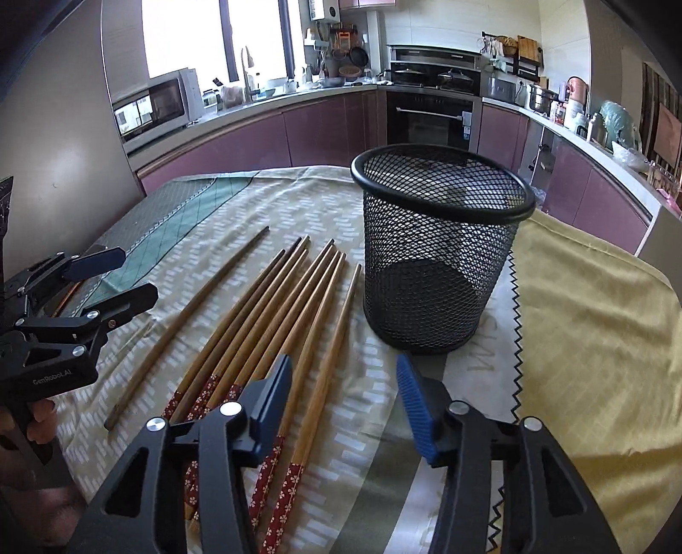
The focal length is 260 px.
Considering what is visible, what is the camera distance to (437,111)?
169.7cm

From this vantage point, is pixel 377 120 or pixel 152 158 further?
pixel 377 120

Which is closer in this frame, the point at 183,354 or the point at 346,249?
the point at 183,354

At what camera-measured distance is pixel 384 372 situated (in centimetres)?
14.2

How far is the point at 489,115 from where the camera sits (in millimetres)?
1496

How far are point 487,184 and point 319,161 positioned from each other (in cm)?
145.0

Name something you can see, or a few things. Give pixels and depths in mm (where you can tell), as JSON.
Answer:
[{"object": "chopsticks", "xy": [273, 324], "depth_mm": 165}, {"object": "mesh cup", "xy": [438, 256]}]

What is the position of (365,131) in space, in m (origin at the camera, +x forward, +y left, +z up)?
(1.892, -0.199, 1.379)

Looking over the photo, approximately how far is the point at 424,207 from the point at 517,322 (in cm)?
12.8

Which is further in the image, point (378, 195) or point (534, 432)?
point (378, 195)

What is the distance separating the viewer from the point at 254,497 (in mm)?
94

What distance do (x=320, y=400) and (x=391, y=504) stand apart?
6.7cm

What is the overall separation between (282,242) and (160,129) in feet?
2.92

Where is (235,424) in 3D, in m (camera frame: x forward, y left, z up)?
(0.071, 0.034, -0.041)

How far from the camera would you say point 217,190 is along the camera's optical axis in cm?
34.3

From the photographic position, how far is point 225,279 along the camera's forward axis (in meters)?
0.20

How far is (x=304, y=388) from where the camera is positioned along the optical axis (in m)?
0.14

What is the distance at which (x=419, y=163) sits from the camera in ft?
0.44
